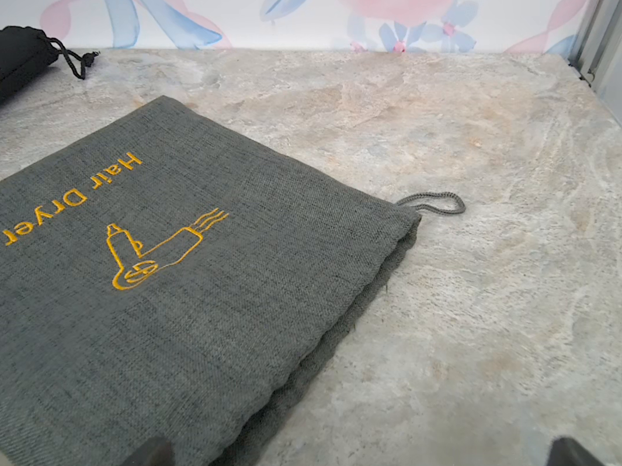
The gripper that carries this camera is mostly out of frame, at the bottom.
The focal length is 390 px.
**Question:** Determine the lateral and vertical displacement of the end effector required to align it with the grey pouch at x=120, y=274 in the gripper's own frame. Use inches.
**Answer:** Go 5.7 inches left and 1.3 inches down.

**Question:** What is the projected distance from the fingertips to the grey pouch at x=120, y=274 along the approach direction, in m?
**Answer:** That'd be 0.131 metres.

